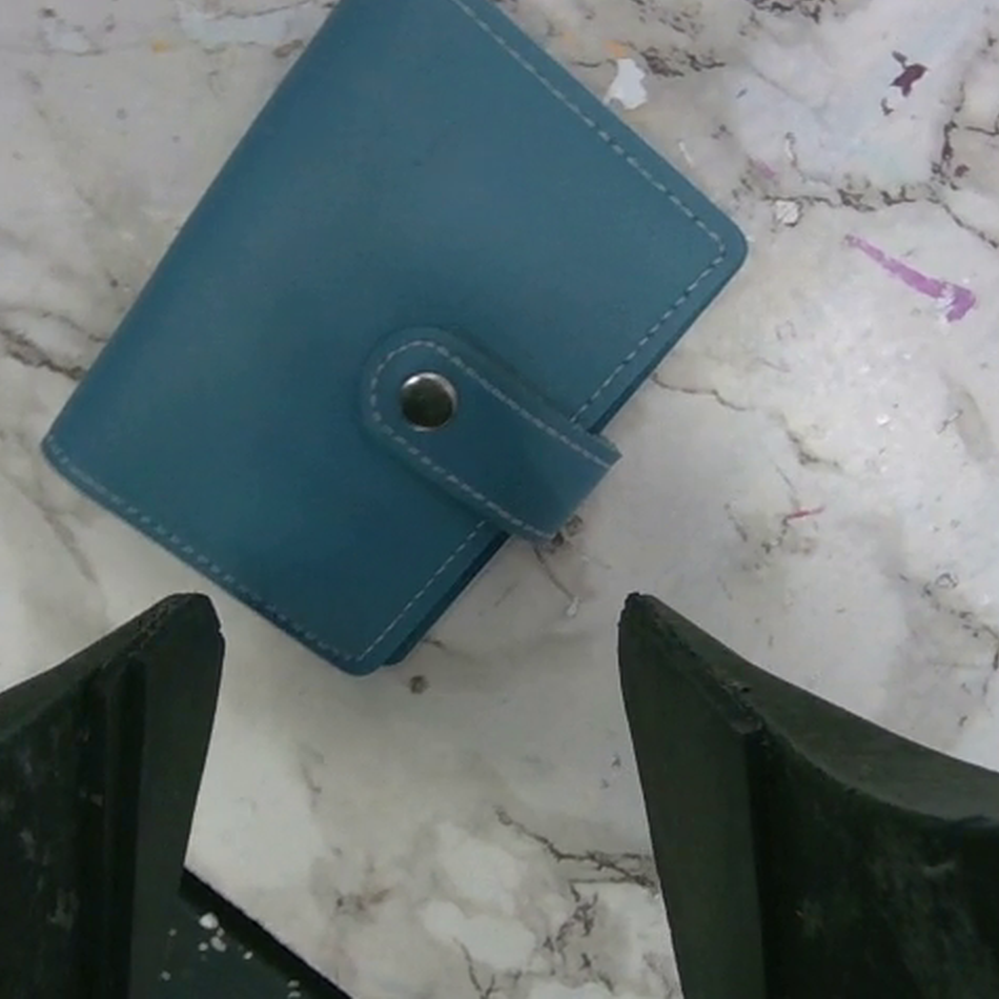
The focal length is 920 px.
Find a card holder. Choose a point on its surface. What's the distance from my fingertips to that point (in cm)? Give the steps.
Where the fingertips would meet: pixel (414, 615), depth ≈ 14.9 cm
Card holder: pixel (392, 306), depth ≈ 14.9 cm
Forward = object depth - fingertip depth = 14.9 - 14.9 = 0.0 cm
Right of the fingertips ≈ -0.4 cm
Down from the fingertips ≈ -5.0 cm
Distance = sqrt(forward^2 + right^2 + down^2) = sqrt(0.0^2 + (-0.4)^2 + (-5.0)^2) = 5.0 cm
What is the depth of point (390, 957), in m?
0.209
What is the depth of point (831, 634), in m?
0.181
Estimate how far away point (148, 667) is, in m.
0.113
